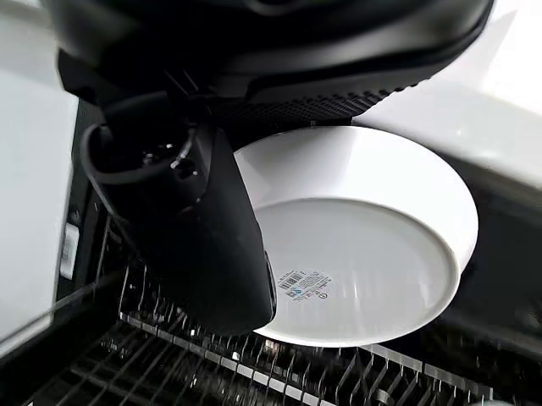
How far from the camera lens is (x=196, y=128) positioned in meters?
0.051

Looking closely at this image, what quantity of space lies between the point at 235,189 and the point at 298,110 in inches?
1.37

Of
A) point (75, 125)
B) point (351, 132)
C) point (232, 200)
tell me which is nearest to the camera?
point (232, 200)

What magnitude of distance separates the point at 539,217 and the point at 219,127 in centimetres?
21.5

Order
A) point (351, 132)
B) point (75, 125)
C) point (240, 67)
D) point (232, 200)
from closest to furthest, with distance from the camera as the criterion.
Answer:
point (240, 67) < point (232, 200) < point (351, 132) < point (75, 125)

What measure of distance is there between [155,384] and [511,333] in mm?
346

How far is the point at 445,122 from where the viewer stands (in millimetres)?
148

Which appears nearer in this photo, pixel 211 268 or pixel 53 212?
pixel 211 268

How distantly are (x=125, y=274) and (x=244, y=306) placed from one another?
243 mm

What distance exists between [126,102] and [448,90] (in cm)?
16.4

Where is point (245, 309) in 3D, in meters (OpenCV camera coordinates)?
(-0.008, 0.032, 0.084)

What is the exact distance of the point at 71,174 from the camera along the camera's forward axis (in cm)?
24.4

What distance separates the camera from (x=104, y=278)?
27.3 cm

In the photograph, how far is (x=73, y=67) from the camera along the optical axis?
45 millimetres

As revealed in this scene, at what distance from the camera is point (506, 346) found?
207mm

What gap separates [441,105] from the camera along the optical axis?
14.4 cm

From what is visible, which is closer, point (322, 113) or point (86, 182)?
point (322, 113)

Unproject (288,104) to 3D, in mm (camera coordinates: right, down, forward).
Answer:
(5, -28, 68)

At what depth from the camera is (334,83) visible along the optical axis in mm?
48

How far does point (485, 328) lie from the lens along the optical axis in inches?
8.12

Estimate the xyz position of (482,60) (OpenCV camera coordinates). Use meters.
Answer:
(0.115, -0.081, 0.137)

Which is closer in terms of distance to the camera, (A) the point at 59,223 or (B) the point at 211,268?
(B) the point at 211,268

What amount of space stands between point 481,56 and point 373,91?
0.444 feet
